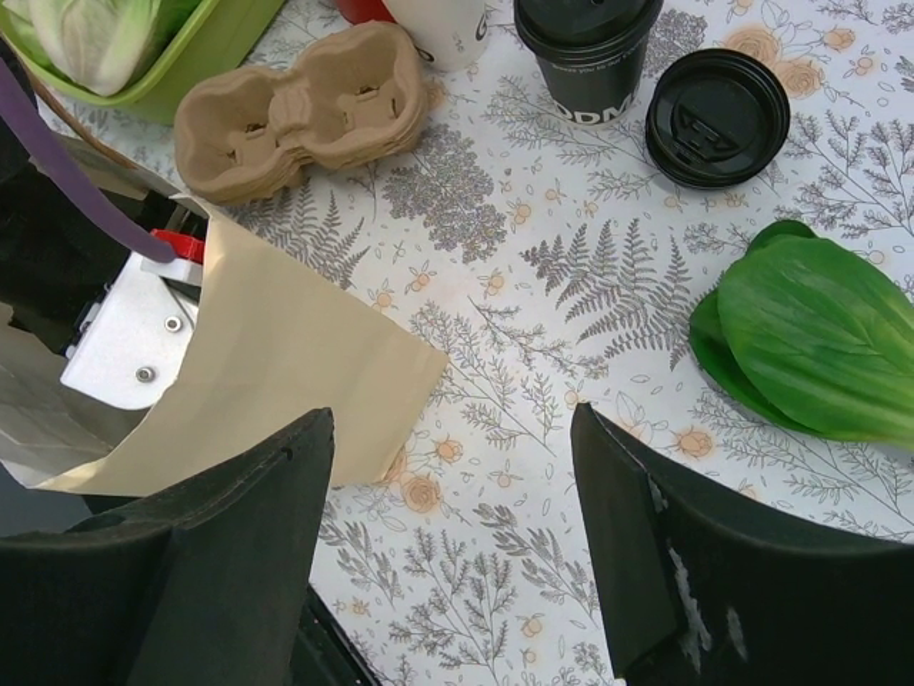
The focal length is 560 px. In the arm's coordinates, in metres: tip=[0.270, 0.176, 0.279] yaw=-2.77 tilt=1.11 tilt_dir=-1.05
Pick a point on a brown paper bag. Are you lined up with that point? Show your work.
Brown paper bag: at (283, 343)
Going straight down, the gripper lands at: (561, 455)
Error right in the picture ≈ -0.091 m
Error up in the picture ≈ 0.040 m
Picture right, in the arm's axes = (cos(yaw), sin(yaw)) = (cos(-2.77), sin(-2.77)) = (-0.932, -0.363)
Picture up, in the arm's axes = (-sin(yaw), cos(yaw)) = (0.363, -0.932)
Move = error right * picture right + error up * picture up = -0.091 * (-0.932, -0.363) + 0.040 * (0.363, -0.932) = (0.099, -0.004) m
New position = tip + move = (0.270, 0.176) + (0.099, -0.004) = (0.369, 0.172) m
Length of the move = sqrt(0.099^2 + (-0.004)^2) = 0.099 m
Lined up (within 0.02 m)? 0.099 >= 0.02, so no
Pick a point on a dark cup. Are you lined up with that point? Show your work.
Dark cup: at (589, 43)
Going straight down, the gripper lands at: (561, 455)
Error right in the picture ≈ 0.038 m
Error up in the picture ≈ 0.234 m
Picture right, in the arm's axes = (cos(yaw), sin(yaw)) = (cos(-2.77), sin(-2.77)) = (-0.932, -0.363)
Picture up, in the arm's axes = (-sin(yaw), cos(yaw)) = (0.363, -0.932)
Move = error right * picture right + error up * picture up = 0.038 * (-0.932, -0.363) + 0.234 * (0.363, -0.932) = (0.050, -0.232) m
New position = tip + move = (0.270, 0.176) + (0.050, -0.232) = (0.320, -0.056) m
Length of the move = sqrt(0.050^2 + (-0.232)^2) = 0.237 m
Lined up (within 0.02 m)? 0.237 >= 0.02, so no
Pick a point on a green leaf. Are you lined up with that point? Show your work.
Green leaf: at (817, 325)
Going straight down, the gripper lands at: (561, 455)
Error right in the picture ≈ 0.151 m
Error up in the picture ≈ 0.067 m
Picture right, in the arm's axes = (cos(yaw), sin(yaw)) = (cos(-2.77), sin(-2.77)) = (-0.932, -0.363)
Picture up, in the arm's axes = (-sin(yaw), cos(yaw)) = (0.363, -0.932)
Move = error right * picture right + error up * picture up = 0.151 * (-0.932, -0.363) + 0.067 * (0.363, -0.932) = (-0.116, -0.117) m
New position = tip + move = (0.270, 0.176) + (-0.116, -0.117) = (0.154, 0.059) m
Length of the move = sqrt((-0.116)^2 + (-0.117)^2) = 0.165 m
Lined up (within 0.02 m)? 0.165 >= 0.02, so no
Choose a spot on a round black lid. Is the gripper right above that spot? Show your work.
Round black lid: at (566, 22)
Going straight down, the gripper lands at: (561, 455)
Error right in the picture ≈ 0.025 m
Error up in the picture ≈ 0.246 m
Picture right, in the arm's axes = (cos(yaw), sin(yaw)) = (cos(-2.77), sin(-2.77)) = (-0.932, -0.363)
Picture up, in the arm's axes = (-sin(yaw), cos(yaw)) = (0.363, -0.932)
Move = error right * picture right + error up * picture up = 0.025 * (-0.932, -0.363) + 0.246 * (0.363, -0.932) = (0.066, -0.238) m
New position = tip + move = (0.270, 0.176) + (0.066, -0.238) = (0.336, -0.062) m
Length of the move = sqrt(0.066^2 + (-0.238)^2) = 0.247 m
Lined up (within 0.02 m)? 0.247 >= 0.02, so no
